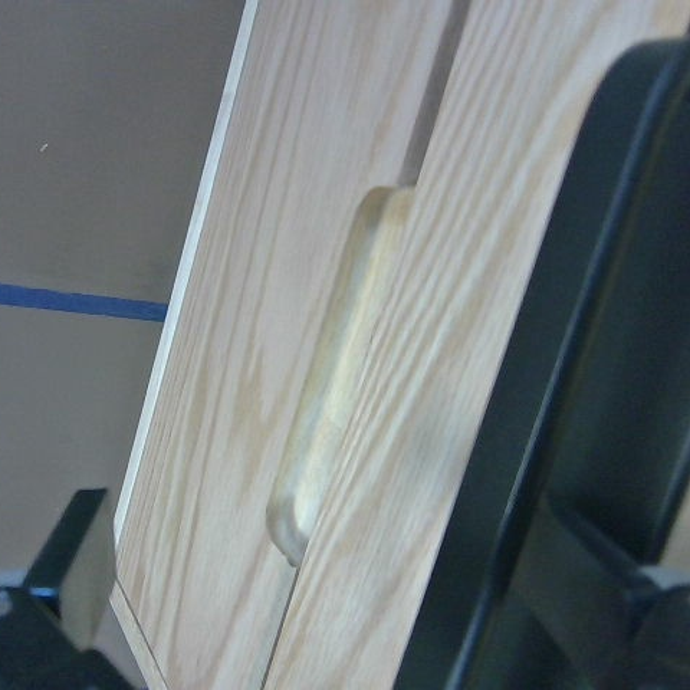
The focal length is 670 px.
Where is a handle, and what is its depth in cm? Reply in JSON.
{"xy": [367, 259], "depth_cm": 21.3}
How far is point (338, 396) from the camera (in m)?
0.216
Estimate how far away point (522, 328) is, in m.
0.135
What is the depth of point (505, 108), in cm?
17.1
